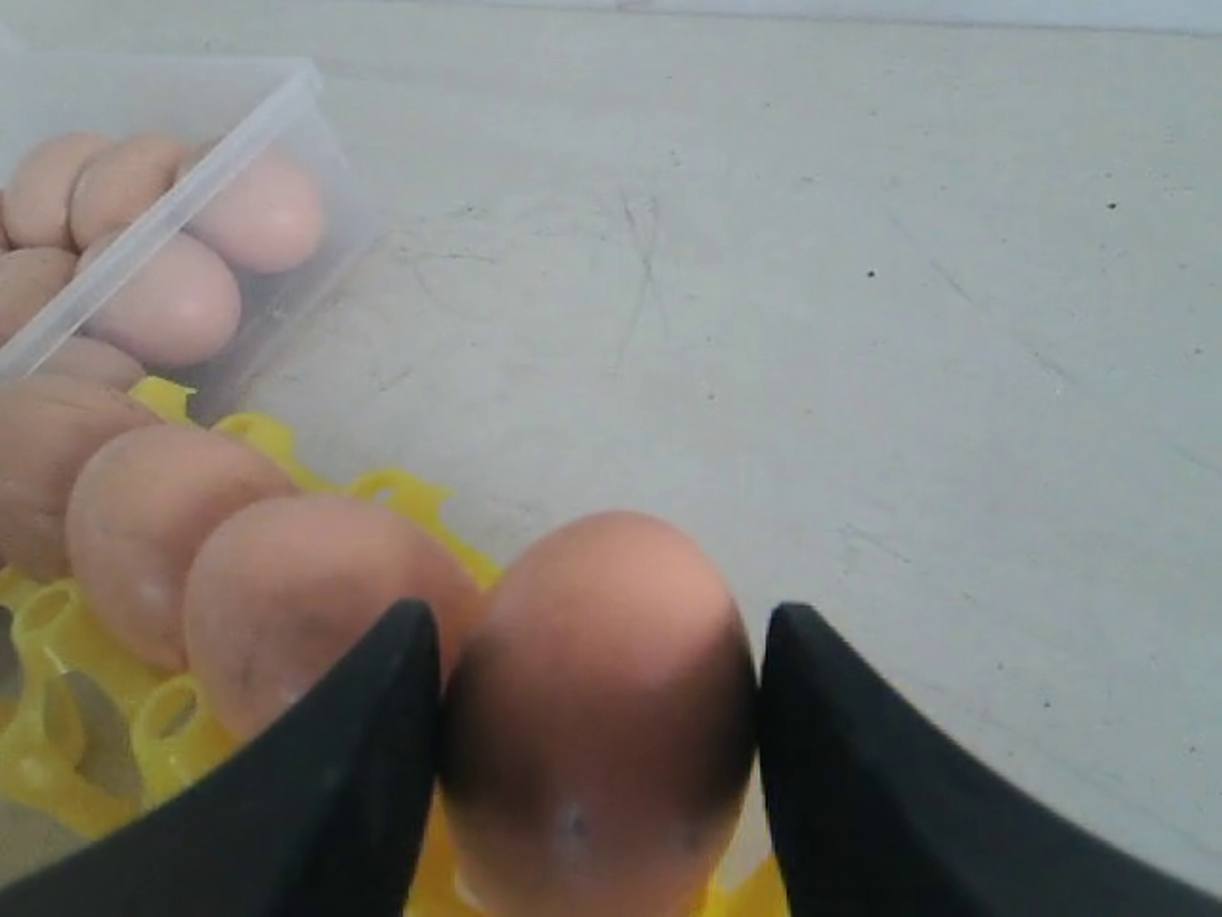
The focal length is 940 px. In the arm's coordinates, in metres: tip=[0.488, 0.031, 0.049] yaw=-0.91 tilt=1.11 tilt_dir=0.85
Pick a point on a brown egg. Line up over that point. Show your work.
Brown egg: at (58, 419)
Spot straight below the gripper: (604, 670)
Gap right in the picture ≈ -0.117 m
Gap up in the picture ≈ 0.072 m
Picture right, in the arm's axes = (cos(yaw), sin(yaw)) = (cos(-0.91), sin(-0.91)) = (0.614, -0.790)
Picture up, in the arm's axes = (-sin(yaw), cos(yaw)) = (0.790, 0.614)
Move = gap right × picture right + gap up × picture up = -0.117 × (0.614, -0.790) + 0.072 × (0.790, 0.614) = (-0.015, 0.137) m
Target = tip + move = (0.488, 0.031) + (-0.015, 0.137) = (0.473, 0.168) m
Length of the move = √((-0.015)² + 0.137²) = 0.138 m
Lined up before moving (within 0.02 m)? 0.138 ≥ 0.02, so no
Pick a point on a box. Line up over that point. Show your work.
Box: at (256, 85)
Spot straight below the gripper: (604, 670)
Gap right in the picture ≈ -0.118 m
Gap up in the picture ≈ 0.218 m
Picture right, in the arm's axes = (cos(yaw), sin(yaw)) = (cos(-0.91), sin(-0.91)) = (0.614, -0.790)
Picture up, in the arm's axes = (-sin(yaw), cos(yaw)) = (0.790, 0.614)
Move = gap right × picture right + gap up × picture up = -0.118 × (0.614, -0.790) + 0.218 × (0.790, 0.614) = (0.100, 0.227) m
Target = tip + move = (0.488, 0.031) + (0.100, 0.227) = (0.588, 0.258) m
Length of the move = √(0.100² + 0.227²) = 0.248 m
Lined up before moving (within 0.02 m)? 0.248 ≥ 0.02, so no
